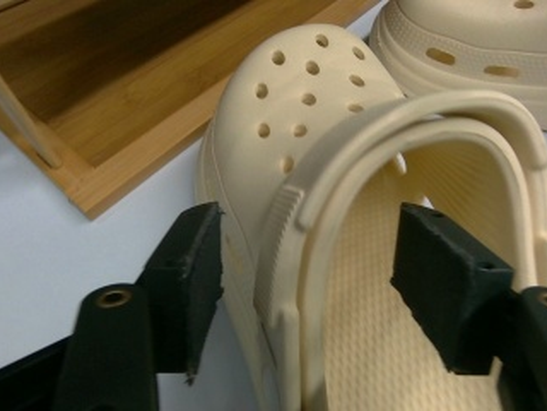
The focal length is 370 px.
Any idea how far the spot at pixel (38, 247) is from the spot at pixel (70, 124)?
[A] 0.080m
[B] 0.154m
[A]
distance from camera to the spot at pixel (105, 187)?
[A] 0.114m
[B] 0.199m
[B]
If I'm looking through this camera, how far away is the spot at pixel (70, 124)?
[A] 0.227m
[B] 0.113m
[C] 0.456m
[A]
